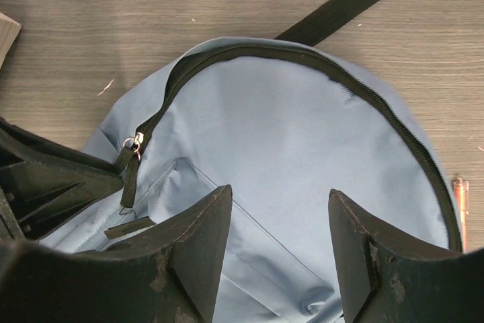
**Question:** If the gripper needs to reach the zipper located at column 192, row 64, does it go right or left from the camera's viewpoint?
**Answer:** left

**Question:** If a vertical line is drawn on the image halfway between the zipper located at column 192, row 64 and the orange pen located at column 461, row 184, is the orange pen located at column 461, row 184 to its right or left?
**Answer:** right

**Question:** Moving sideways at a steady speed, the orange pen located at column 461, row 184 would exit the picture slowest by heading which way, left or right?
**Answer:** left

**Question:** Scrolling through this picture from its lower end, which of the orange pen located at column 461, row 184 or the black pull strap located at column 304, row 31 do you come across first?
**Answer:** the orange pen

